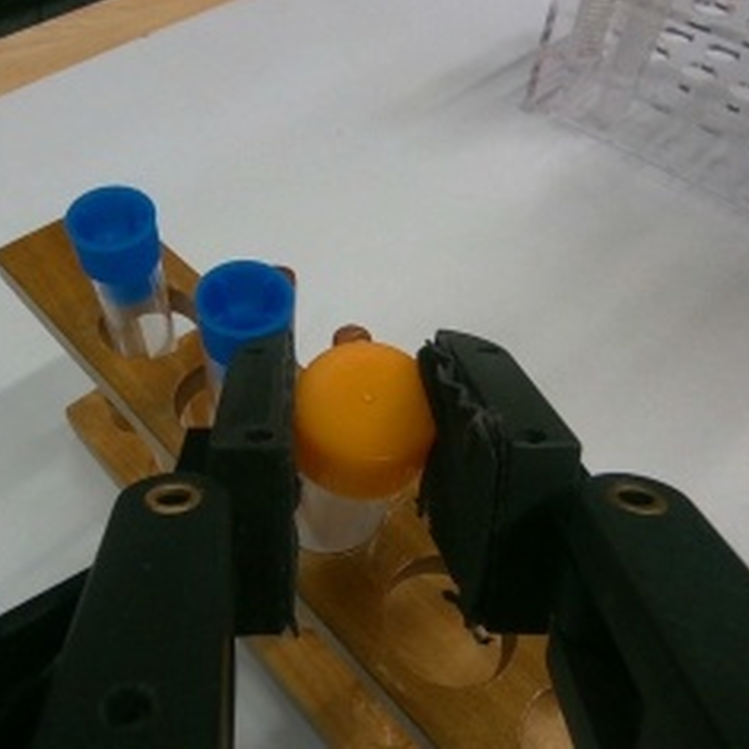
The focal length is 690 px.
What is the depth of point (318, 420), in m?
0.09
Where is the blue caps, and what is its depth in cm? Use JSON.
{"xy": [242, 306], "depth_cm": 10.5}
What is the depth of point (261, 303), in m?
0.10
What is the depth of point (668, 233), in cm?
30.2
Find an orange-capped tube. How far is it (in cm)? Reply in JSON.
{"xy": [360, 430], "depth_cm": 8.6}
